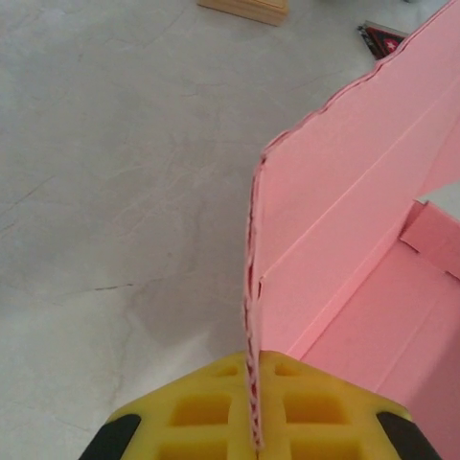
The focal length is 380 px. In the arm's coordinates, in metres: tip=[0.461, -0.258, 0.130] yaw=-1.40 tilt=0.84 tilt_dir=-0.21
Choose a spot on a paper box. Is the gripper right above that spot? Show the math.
Paper box: pixel (370, 287)
Where the gripper would land: (174, 363)
Offset right in the image ~ 0.117 m
Offset up in the image ~ 0.043 m
Image right, in the arm's axes = (cos(yaw), sin(yaw)) = (cos(-1.40), sin(-1.40)) = (0.170, -0.985)
Image up, in the arm's axes = (-sin(yaw), cos(yaw)) = (0.985, 0.170)
Move = offset right * image right + offset up * image up = 0.117 * (0.170, -0.985) + 0.043 * (0.985, 0.170) = (0.062, -0.108) m
Goal = tip + move = (0.461, -0.258) + (0.062, -0.108) = (0.523, -0.366) m
Length of the move = sqrt(0.062**2 + (-0.108)**2) = 0.125 m
Lined up (within 0.02 m)? 0.125 >= 0.02, so no
